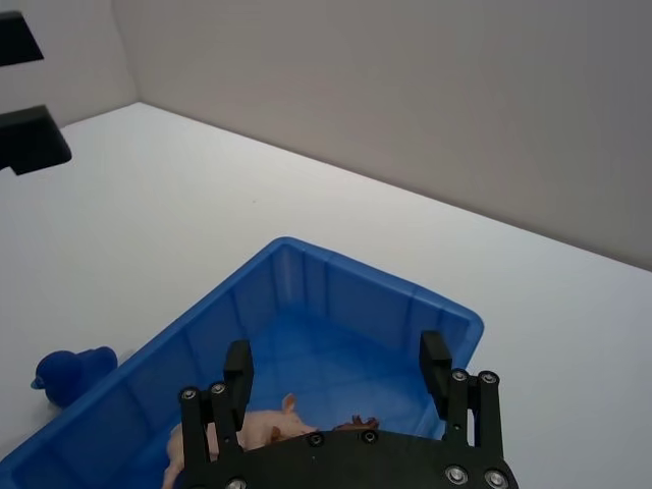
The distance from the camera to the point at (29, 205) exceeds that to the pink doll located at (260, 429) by 273 mm.
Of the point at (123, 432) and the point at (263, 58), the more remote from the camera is the point at (263, 58).
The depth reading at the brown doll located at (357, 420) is 286 mm.
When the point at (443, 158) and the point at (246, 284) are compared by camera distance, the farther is the point at (443, 158).
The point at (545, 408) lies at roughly 293 mm from the camera.
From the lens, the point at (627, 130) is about 361 mm away.
